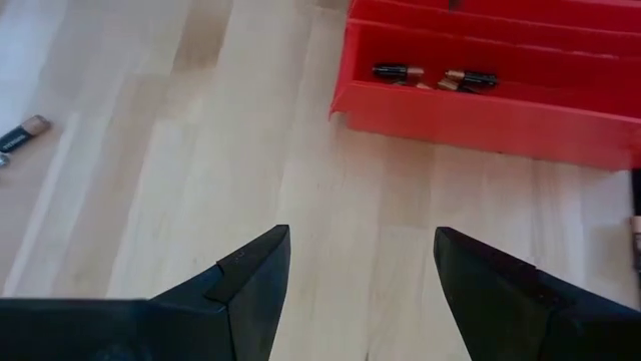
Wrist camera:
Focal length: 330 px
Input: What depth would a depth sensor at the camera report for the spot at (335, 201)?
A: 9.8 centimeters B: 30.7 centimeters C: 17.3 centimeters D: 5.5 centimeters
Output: B: 30.7 centimeters
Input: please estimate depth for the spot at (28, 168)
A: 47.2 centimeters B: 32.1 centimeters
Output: B: 32.1 centimeters
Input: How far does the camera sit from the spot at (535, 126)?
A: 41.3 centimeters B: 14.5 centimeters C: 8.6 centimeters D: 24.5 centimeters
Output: D: 24.5 centimeters
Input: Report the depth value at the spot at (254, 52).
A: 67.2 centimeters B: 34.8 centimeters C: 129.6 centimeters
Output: B: 34.8 centimeters
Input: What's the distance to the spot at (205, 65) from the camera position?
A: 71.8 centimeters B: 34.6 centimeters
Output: B: 34.6 centimeters
